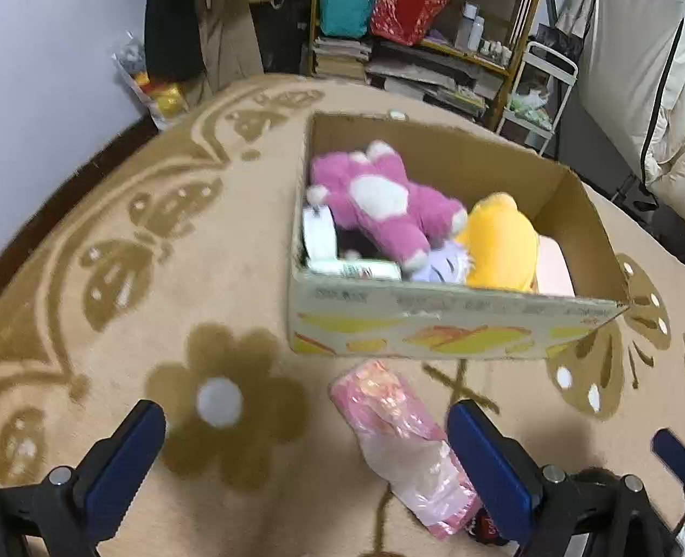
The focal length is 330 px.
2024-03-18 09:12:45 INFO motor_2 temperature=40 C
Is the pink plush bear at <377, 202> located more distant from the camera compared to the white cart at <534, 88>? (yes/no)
no
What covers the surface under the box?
A beige and brown patterned cloth
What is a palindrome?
A palindrome is a word or phrase that reads the same forwards and backwards.
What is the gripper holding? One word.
Nothing
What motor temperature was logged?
40 C
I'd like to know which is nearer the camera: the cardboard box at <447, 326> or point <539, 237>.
cardboard box at <447, 326>
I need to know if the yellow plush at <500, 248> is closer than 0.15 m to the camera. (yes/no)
no
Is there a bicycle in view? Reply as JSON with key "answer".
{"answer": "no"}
